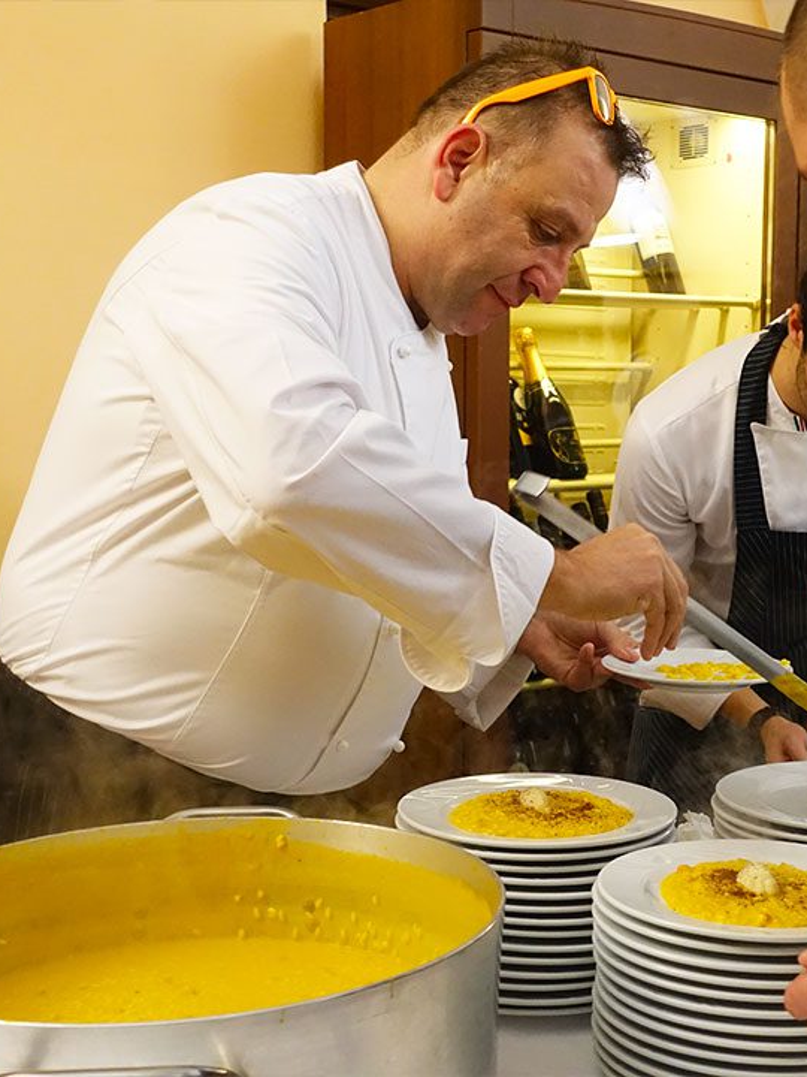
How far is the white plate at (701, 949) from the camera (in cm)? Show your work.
Endpoints: (592, 940), (798, 962)
Real size ≈ 15.2 cm
Size in the image = √((798 - 592)² + (962 - 940)²) = 207 px
Focal length ≈ 1390 px
Distance = focal length · real size / size in the image = 1390 · 15.2 / 207 = 102.1 cm
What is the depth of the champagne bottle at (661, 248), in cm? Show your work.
Endpoints: (645, 211), (667, 294)
Real size ≈ 20.4 cm
Size in the image = √((667 - 645)² + (294 - 211)²) = 86 px
Distance = focal length · real size / size in the image = 1390 · 20.4 / 86 = 329.7 cm
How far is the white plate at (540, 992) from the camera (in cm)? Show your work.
Endpoints: (498, 994), (592, 992)
Real size ≈ 8.1 cm
Size in the image = √((592 - 498)² + (994 - 992)²) = 94 px
Distance = focal length · real size / size in the image = 1390 · 8.1 / 94 = 119.8 cm
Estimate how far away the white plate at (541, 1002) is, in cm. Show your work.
Endpoints: (497, 1006), (592, 998)
Real size ≈ 8.2 cm
Size in the image = √((592 - 497)² + (1006 - 998)²) = 95 px
Distance = focal length · real size / size in the image = 1390 · 8.2 / 95 = 120.0 cm
